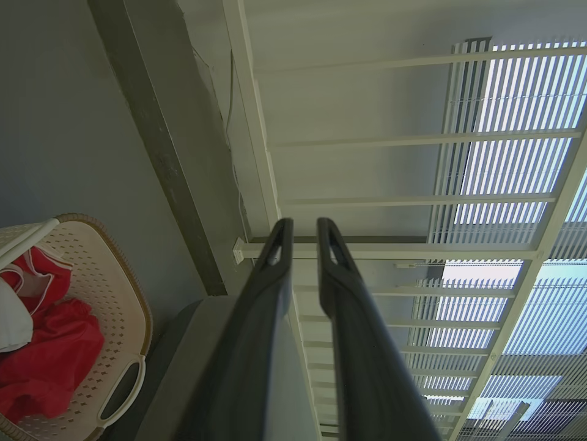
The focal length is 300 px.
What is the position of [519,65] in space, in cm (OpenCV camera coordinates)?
(58.6, -40.1, 73.6)

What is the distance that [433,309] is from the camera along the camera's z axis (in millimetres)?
1202

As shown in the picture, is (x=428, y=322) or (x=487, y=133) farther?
(x=428, y=322)

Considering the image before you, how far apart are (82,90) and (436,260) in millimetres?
1141

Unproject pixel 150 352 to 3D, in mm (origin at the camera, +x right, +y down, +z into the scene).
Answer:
(-335, 309, 698)

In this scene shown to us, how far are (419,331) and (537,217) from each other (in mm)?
640

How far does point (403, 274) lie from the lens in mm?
1175

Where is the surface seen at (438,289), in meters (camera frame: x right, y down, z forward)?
(0.550, 0.262, 1.140)

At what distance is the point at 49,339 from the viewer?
1.312ft

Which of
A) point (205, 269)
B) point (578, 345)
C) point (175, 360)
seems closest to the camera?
point (175, 360)

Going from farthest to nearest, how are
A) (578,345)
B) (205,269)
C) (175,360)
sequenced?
(578,345) > (205,269) > (175,360)

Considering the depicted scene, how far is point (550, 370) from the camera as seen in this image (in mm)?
1461

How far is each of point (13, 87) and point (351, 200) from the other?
2.570 feet

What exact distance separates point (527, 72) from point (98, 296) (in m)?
1.10

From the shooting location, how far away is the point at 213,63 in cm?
87.8

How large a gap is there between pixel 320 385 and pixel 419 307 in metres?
0.75

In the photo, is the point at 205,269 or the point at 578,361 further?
the point at 578,361

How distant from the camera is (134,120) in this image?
2.192 feet

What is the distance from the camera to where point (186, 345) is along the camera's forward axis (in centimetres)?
66.5

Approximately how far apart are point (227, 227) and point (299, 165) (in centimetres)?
34.5

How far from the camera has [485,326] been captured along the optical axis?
3.796 ft

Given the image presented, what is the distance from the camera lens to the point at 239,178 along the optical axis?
1.10 metres

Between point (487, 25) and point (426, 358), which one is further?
point (426, 358)
